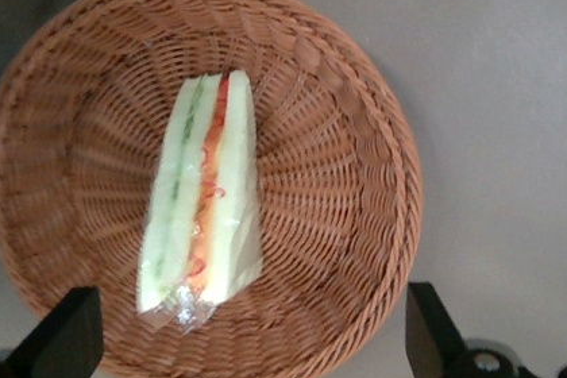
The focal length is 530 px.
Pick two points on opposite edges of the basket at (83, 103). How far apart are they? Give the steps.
True size ≈ 28.6 cm
Opposite edges: (30, 40), (377, 326)
Size in the image = √((377 - 30)² + (326 - 40)²) = 450 px
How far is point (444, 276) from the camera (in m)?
0.396
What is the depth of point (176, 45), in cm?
36.0
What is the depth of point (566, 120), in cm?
36.7
